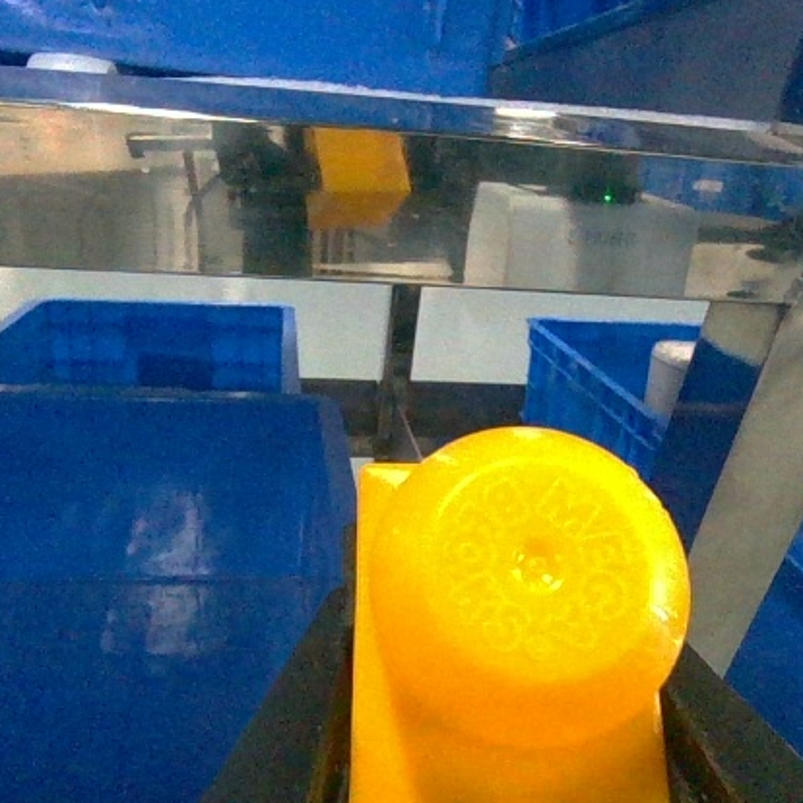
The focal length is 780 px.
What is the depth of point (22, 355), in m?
0.895
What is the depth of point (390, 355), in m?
1.050
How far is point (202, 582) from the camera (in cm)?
66.0
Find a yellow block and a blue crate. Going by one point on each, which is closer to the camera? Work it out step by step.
Yellow block: at (516, 619), depth: about 6.6 cm
Blue crate: at (63, 602), depth: about 62.6 cm
Compare the depths: 6.6 < 62.6
Closer: yellow block
